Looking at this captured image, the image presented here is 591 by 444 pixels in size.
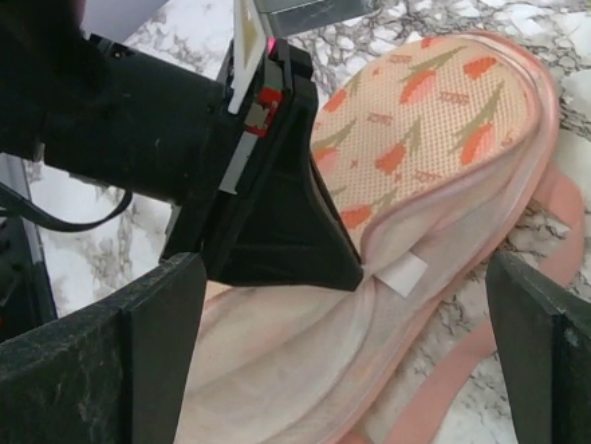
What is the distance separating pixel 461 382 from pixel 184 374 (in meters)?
0.20

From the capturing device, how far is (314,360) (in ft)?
1.02

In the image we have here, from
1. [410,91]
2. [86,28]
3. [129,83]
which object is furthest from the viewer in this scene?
[86,28]

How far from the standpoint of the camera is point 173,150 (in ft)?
0.76

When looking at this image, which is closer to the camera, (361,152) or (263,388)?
(263,388)

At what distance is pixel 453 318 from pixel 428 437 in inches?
2.49

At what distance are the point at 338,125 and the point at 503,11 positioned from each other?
15.6 cm

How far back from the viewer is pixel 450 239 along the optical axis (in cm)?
30.2

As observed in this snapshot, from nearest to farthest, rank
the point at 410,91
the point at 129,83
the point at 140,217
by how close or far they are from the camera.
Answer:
the point at 129,83 → the point at 410,91 → the point at 140,217

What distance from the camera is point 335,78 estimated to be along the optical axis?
0.47m

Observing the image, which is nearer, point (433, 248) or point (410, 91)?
point (433, 248)

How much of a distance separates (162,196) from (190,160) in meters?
0.02

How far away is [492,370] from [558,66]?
7.88 inches

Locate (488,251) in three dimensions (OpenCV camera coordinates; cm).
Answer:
(10.5, 1.6, 30.6)

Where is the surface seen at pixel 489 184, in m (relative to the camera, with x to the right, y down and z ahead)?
(0.101, -0.019, 0.292)

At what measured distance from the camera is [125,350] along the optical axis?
10.4 cm

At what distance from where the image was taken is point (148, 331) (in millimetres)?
114

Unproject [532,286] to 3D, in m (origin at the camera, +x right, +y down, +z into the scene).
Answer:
(0.047, 0.013, 0.110)

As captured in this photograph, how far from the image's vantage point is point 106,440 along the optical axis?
3.89 inches

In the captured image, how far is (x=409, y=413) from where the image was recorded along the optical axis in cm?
30.4

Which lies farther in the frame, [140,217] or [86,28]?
[86,28]

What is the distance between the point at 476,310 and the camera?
309mm

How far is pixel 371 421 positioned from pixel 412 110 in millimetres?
178
